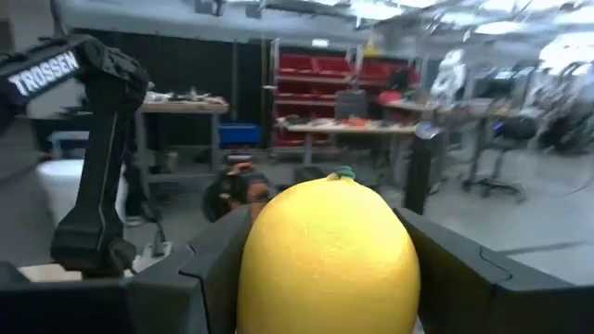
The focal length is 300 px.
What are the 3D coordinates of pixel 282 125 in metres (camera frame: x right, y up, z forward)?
(-0.174, 0.470, 3.275)

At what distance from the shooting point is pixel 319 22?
14.865ft

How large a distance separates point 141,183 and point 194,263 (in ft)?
8.83

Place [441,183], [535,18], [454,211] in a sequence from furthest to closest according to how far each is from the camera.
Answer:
[535,18] > [441,183] > [454,211]

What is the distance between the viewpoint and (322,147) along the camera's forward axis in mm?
3830

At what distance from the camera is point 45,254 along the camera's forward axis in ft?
6.63

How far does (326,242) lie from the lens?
76mm

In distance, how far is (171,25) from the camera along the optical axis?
4125 mm

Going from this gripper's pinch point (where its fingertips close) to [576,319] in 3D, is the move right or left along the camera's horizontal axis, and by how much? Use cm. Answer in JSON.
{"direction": "right", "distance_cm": 3.2}

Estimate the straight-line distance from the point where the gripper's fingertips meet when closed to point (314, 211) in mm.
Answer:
28

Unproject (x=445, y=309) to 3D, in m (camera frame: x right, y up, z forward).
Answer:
(0.038, -0.037, 0.078)

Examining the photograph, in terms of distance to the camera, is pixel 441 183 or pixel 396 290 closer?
pixel 396 290

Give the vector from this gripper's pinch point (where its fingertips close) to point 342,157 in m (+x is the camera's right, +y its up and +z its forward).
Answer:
(0.553, 0.169, 3.790)

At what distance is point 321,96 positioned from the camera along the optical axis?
4191 mm

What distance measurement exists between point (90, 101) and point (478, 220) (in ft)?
10.79

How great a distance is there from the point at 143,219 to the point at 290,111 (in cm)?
237.2

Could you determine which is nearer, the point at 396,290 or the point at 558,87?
the point at 396,290

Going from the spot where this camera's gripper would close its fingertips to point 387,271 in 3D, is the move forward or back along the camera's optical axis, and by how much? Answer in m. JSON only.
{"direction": "back", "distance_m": 0.035}

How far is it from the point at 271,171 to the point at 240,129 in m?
0.93

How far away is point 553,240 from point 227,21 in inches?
179.67

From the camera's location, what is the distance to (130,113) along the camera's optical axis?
48.3 centimetres

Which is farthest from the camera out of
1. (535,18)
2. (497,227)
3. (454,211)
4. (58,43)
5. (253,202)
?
(535,18)

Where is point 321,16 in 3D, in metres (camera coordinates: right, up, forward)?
(0.350, 2.319, 4.534)

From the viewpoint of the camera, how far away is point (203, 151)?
3087 millimetres

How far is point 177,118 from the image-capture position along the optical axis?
2.88 meters

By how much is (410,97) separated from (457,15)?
1.45 meters

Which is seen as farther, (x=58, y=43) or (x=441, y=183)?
(x=441, y=183)
